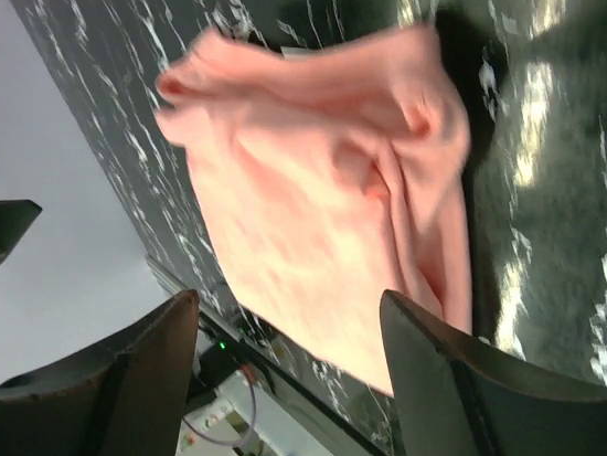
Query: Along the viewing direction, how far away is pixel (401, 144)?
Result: ~17.1 cm
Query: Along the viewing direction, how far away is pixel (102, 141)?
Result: ~61.9 cm
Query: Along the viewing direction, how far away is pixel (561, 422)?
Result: ~4.9 cm
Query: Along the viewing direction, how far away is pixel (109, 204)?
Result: ~78.5 cm
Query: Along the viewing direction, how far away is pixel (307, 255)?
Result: ~25.9 cm
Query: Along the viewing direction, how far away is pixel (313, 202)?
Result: ~22.9 cm
